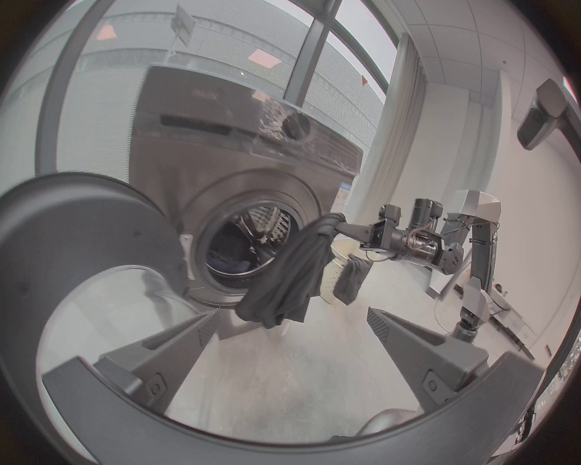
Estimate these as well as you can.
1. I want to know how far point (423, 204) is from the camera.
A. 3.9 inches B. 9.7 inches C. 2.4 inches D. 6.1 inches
B
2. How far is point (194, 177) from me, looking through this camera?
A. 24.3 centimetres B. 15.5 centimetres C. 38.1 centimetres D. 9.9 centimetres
A
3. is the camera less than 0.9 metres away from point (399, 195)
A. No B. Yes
A
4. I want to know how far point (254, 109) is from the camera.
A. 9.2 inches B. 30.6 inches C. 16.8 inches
A
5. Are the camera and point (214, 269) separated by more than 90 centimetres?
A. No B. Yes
A
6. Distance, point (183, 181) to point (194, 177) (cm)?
2.0 centimetres
